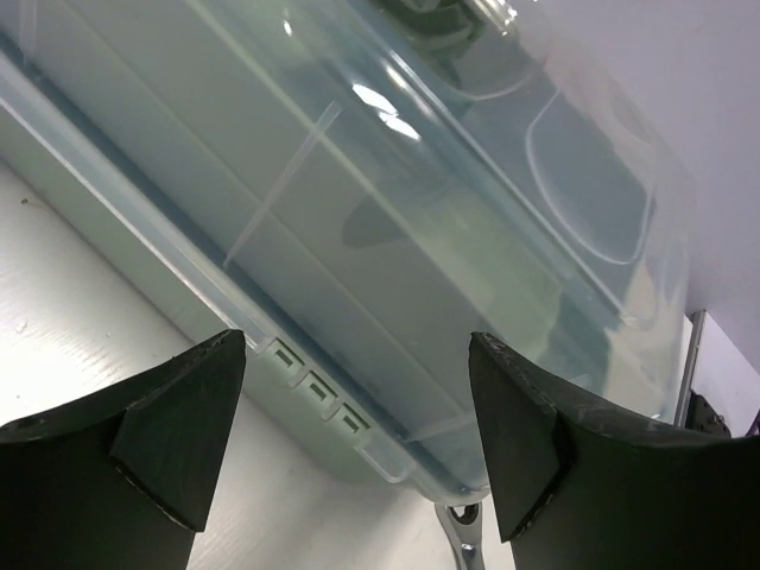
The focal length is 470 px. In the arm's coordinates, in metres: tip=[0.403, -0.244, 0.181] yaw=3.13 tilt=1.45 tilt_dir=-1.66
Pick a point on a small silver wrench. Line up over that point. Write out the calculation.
Small silver wrench: at (463, 527)
Spot straight below the gripper: (284, 392)
Gap right in the image ~ 0.185 m
Gap up in the image ~ -0.037 m
Image right, in the arm's axes = (cos(yaw), sin(yaw)) = (cos(3.13), sin(3.13)) = (-1.000, 0.012)
Image up, in the arm's axes = (-sin(yaw), cos(yaw)) = (-0.012, -1.000)
Move = gap right * image right + gap up * image up = 0.185 * (-1.000, 0.012) + (-0.037) * (-0.012, -1.000) = (-0.185, 0.039) m
New position = tip + move = (0.403, -0.244) + (-0.185, 0.039) = (0.218, -0.205) m
Length of the move = sqrt((-0.185)**2 + 0.039**2) = 0.189 m
Lined up to begin with (within 0.02 m)? 0.189 >= 0.02, so no
